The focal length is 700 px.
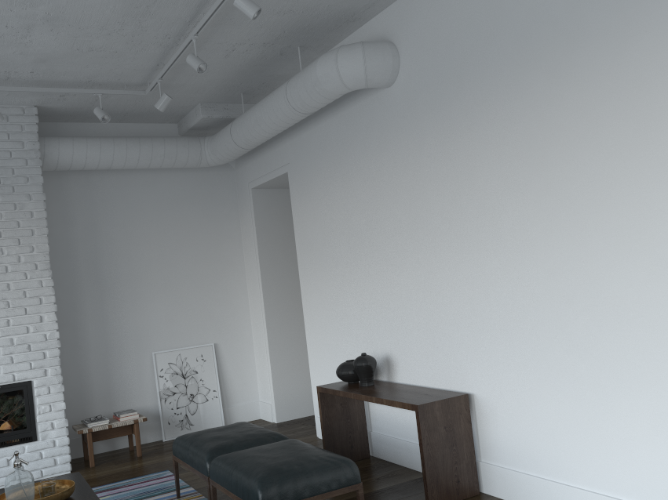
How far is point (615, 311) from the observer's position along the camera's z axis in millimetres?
3271

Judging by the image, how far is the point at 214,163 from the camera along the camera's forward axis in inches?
278

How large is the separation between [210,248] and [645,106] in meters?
5.19

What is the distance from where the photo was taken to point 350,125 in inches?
211

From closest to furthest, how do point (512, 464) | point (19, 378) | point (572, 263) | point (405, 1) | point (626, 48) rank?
point (626, 48) → point (572, 263) → point (512, 464) → point (405, 1) → point (19, 378)

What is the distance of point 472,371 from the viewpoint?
14.0ft

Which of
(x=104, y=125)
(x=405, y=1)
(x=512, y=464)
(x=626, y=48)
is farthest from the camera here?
(x=104, y=125)

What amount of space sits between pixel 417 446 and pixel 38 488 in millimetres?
2426

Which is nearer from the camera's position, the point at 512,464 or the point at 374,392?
the point at 512,464

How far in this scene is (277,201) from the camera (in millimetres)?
7403

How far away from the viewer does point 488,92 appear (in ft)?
12.9

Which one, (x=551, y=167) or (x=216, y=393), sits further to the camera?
(x=216, y=393)

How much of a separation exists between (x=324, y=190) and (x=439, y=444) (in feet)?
8.12

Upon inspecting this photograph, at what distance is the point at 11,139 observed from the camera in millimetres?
6095

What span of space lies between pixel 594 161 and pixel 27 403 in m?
4.98

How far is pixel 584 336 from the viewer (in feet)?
11.3

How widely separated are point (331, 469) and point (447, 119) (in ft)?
7.17

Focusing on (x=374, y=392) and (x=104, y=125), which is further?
(x=104, y=125)

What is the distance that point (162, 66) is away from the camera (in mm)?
5513

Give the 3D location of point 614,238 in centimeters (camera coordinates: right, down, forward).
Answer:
(132, -5, 325)

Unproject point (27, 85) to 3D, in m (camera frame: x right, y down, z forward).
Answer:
(-2.44, -1.32, 5.63)

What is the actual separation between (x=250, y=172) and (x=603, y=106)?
4549mm

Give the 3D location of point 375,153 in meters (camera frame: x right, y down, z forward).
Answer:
(0.30, -0.70, 5.06)
